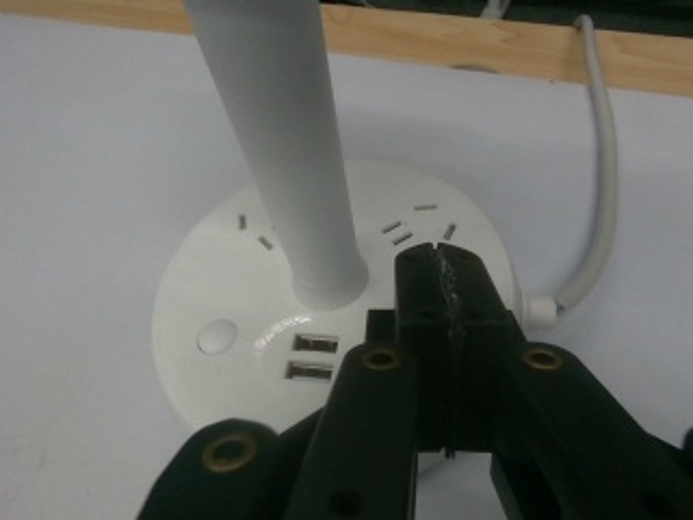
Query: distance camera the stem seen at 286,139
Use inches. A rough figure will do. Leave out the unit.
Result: 4
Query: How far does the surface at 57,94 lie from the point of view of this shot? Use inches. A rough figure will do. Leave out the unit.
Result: 12
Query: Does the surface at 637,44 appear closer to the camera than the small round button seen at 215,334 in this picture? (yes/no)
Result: No
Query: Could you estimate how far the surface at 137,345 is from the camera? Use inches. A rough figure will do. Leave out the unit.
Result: 7
